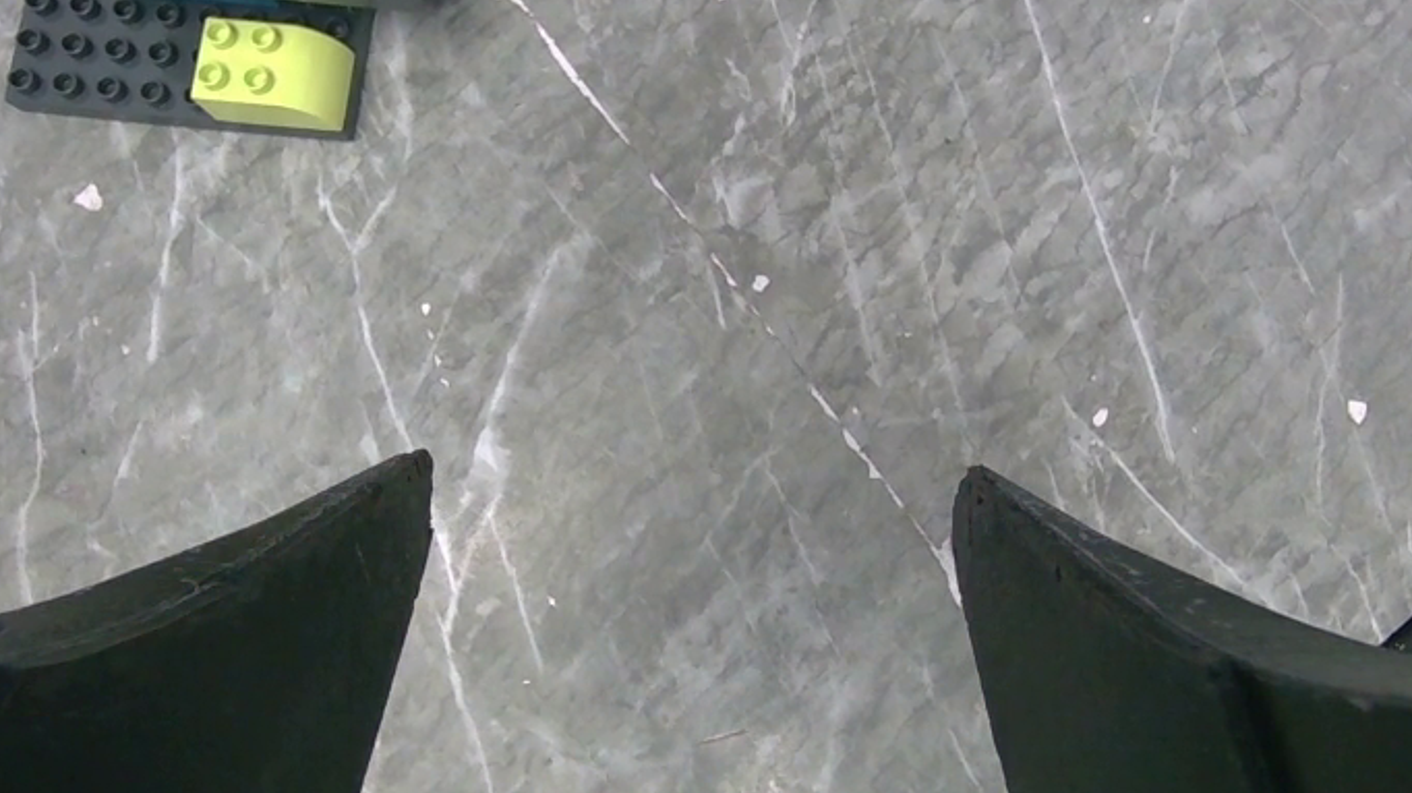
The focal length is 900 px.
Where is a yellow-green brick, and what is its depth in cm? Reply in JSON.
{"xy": [274, 73], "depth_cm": 32.0}
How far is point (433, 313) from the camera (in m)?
0.340
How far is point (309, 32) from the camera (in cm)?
32.3
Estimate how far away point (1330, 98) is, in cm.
37.5
